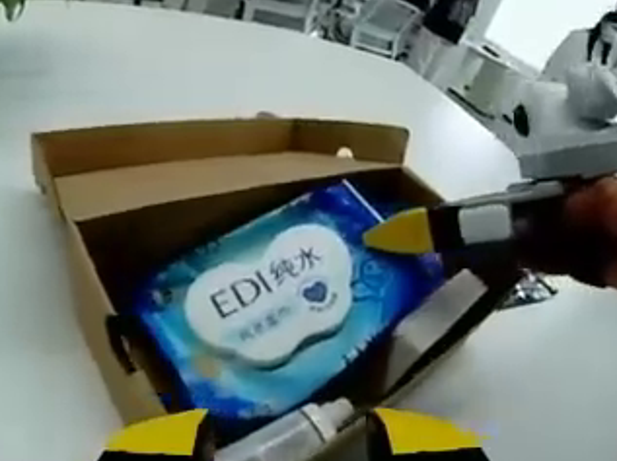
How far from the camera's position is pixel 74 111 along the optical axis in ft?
1.354

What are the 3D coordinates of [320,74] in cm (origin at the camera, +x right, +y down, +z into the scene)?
(2.6, -32.3, 81.3)

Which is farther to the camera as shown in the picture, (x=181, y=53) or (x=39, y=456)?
(x=181, y=53)

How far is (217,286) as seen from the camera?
0.792 ft

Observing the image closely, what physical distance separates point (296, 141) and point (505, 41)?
5.745 meters

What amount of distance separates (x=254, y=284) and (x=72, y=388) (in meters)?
0.130

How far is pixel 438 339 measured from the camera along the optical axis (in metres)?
0.250

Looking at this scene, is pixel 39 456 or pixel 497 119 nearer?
pixel 39 456

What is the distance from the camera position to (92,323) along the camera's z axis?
0.190 meters

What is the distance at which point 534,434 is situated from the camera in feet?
0.956

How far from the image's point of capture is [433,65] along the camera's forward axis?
360.5 cm

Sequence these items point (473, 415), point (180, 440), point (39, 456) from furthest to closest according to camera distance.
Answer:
point (473, 415), point (39, 456), point (180, 440)

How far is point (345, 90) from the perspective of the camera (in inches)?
30.96

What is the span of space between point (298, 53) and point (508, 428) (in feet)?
2.799

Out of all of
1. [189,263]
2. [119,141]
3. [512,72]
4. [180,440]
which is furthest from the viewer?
[512,72]

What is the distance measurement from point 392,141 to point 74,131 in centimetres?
28.9

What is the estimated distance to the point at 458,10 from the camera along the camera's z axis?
3.136 m

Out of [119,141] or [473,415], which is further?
[119,141]

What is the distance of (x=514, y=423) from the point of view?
0.297 meters

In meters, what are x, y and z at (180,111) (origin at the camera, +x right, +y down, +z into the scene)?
(-0.163, -0.152, 0.491)

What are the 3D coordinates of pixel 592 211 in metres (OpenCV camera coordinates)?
(0.167, -0.012, 0.199)

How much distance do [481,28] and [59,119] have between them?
6.119 meters

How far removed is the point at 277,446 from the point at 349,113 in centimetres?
58.9
